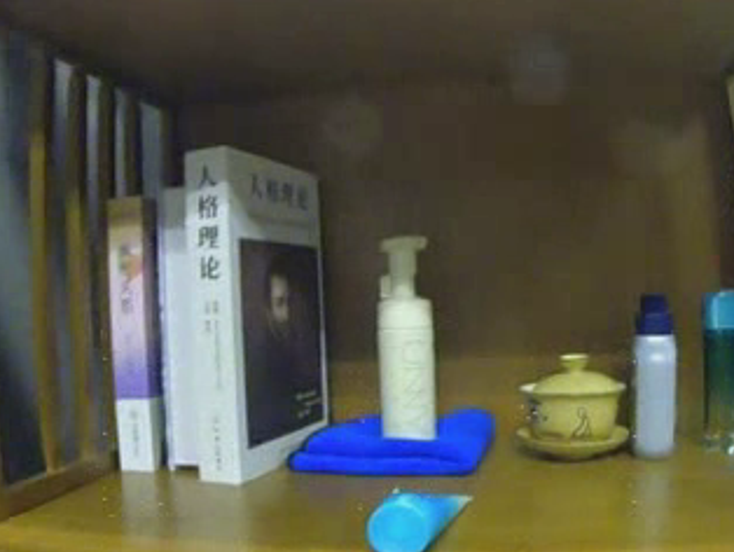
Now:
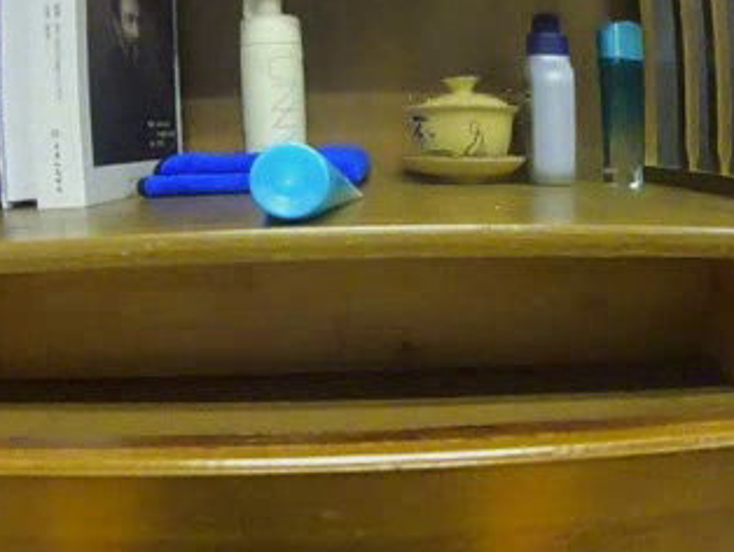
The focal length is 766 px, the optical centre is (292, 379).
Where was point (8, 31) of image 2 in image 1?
[172, 314]
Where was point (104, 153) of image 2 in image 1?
[257, 433]
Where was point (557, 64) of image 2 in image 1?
[661, 344]
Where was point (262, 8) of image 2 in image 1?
[397, 291]
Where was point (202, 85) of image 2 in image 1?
[345, 350]
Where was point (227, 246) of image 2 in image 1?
out of view
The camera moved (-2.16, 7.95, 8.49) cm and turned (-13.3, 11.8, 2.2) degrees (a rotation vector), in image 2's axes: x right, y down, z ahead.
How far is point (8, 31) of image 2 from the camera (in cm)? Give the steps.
Match in image 1: (172, 314)
Lens distortion: too large to triangulate
Estimated depth ≈ 41.9 cm
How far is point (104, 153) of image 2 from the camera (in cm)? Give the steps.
Match in image 1: (257, 433)
Lens distortion: too large to triangulate
Estimated depth ≈ 44.9 cm
